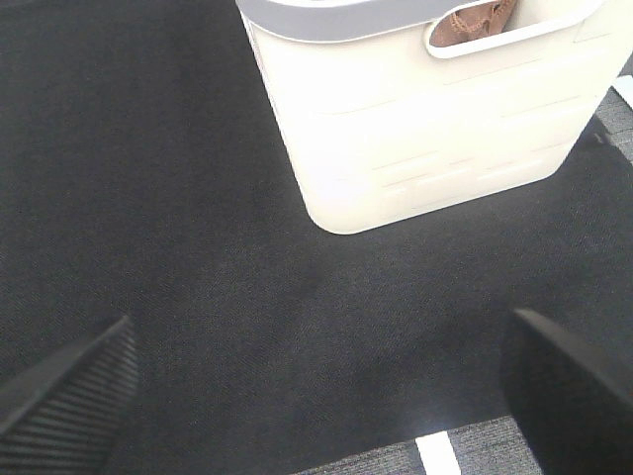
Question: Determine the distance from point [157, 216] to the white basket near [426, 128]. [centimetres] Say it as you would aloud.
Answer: Twenty-four centimetres.

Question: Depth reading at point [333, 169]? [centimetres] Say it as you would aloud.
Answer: Thirty-one centimetres.

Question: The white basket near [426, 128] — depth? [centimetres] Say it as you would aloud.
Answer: Twenty-nine centimetres.

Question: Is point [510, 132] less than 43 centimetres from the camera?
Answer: Yes.

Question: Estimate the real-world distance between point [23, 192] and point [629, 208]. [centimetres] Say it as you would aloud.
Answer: Fifty centimetres.

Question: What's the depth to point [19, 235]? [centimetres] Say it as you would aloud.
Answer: Forty-one centimetres.

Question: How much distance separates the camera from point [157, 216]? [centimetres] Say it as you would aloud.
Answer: Forty-one centimetres.

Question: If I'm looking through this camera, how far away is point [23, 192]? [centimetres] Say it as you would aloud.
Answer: Forty-three centimetres.

